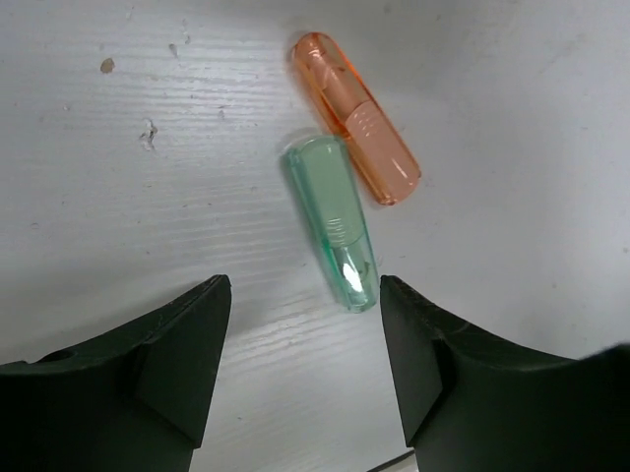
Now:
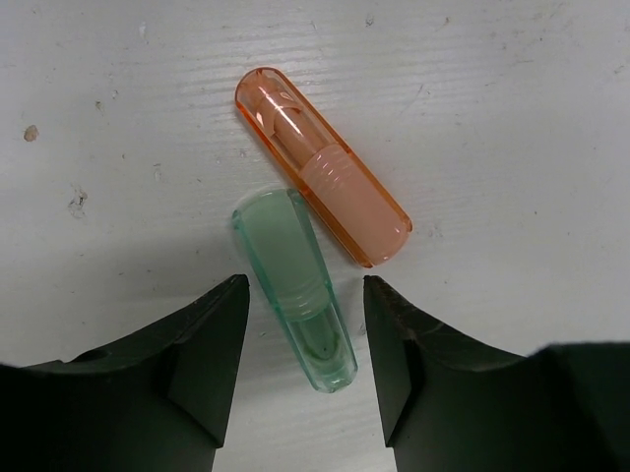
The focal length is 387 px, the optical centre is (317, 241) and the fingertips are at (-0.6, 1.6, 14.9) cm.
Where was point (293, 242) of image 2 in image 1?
[339, 180]
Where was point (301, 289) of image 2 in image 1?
[342, 221]
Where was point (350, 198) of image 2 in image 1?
[381, 146]
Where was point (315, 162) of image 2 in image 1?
[356, 115]
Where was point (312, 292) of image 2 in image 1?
[350, 224]
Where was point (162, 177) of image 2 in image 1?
[225, 119]
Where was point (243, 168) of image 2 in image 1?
[292, 117]
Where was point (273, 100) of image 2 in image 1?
[325, 60]
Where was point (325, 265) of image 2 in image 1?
[360, 203]
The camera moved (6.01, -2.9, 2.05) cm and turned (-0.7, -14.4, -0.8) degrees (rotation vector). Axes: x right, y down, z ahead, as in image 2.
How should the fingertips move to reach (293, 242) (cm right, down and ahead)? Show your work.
Match in image 1: (339, 180)
Lens distortion: small
Corrected for the turn = (339, 180) rotated by (0.7, 14.4, 0.8) degrees = (441, 173)
Disparity in x = 441 - 293 = 148 px
Pixels from centre = 441 - 317 = 124 px
Depth = (focal length * move right - pixels from centre * move ahead) / disparity = (387 * 6.01 - 124 * 2.05) / 148 = (2325.87 - 254.2) / 148 = 2071.67 / 148 = 14.0 cm
Right of the camera = (x - centre x) * depth / focal length = (293 - 317) * 14.0 / 387 = -0.9 cm
Down from the camera = (y - centre y) * depth / focal length = (242 - 241) * 14.0 / 387 = 0.0 cm
From the fingertips = (right, down, depth) - fingertips = (-0.9, 0.0, 14.0) - (-0.6, 1.6, 14.9) = (-0.3, -1.6, -0.9) cm
Is that point where the fingertips would close? maybe
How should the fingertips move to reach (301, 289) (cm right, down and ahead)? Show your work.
Match in image 1: (342, 221)
Lens distortion: small
Corrected for the turn = (342, 221) rotated by (0.7, 14.4, 0.8) degrees = (444, 216)
Disparity in x = 444 - 301 = 143 px
Pixels from centre = 444 - 317 = 127 px
Depth = (focal length * move right - pixels from centre * move ahead) / disparity = (387 * 6.01 - 127 * 2.05) / 143 = (2325.87 - 260.35) / 143 = 2065.52 / 143 = 14.4 cm
Right of the camera = (x - centre x) * depth / focal length = (301 - 317) * 14.4 / 387 = -0.6 cm
Down from the camera = (y - centre y) * depth / focal length = (289 - 241) * 14.4 / 387 = 1.8 cm
From the fingertips = (right, down, depth) - fingertips = (-0.6, 1.8, 14.4) - (-0.6, 1.6, 14.9) = (0.0, 0.2, -0.5) cm
Is that point where the fingertips would close? yes
